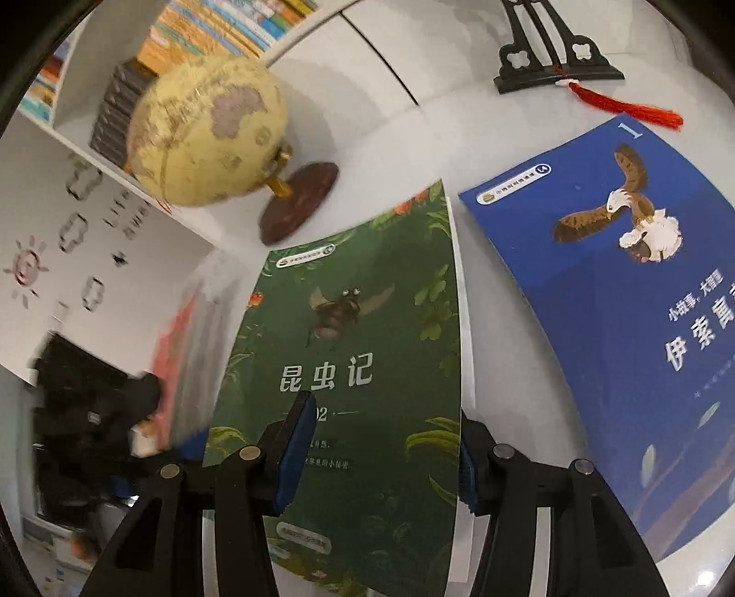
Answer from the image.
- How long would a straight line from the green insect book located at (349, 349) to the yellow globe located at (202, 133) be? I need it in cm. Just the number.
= 22.1
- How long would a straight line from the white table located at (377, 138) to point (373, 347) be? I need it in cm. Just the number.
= 28.9
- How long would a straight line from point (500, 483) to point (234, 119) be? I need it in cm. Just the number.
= 29.8
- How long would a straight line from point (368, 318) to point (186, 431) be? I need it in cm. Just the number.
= 23.2
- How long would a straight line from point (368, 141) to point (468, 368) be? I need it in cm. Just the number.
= 32.4
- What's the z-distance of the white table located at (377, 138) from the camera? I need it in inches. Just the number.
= 11.8
